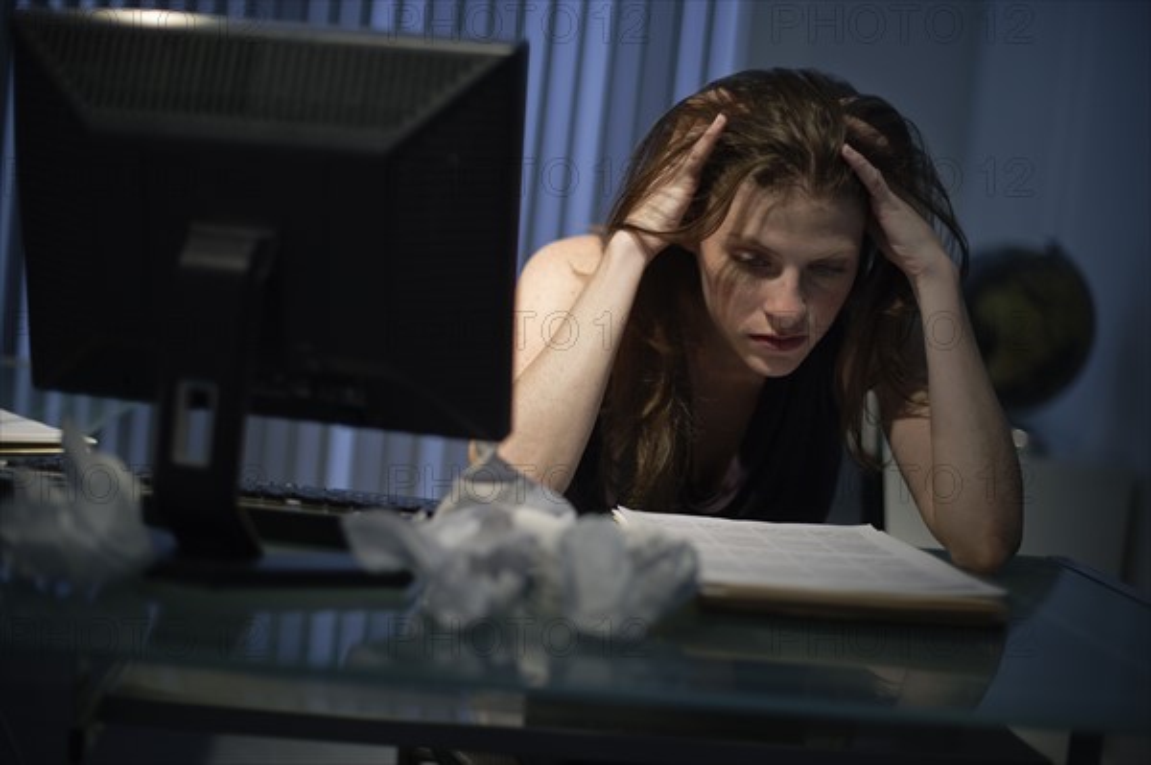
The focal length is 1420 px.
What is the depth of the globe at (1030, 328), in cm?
286.3
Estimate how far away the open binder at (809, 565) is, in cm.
108.4
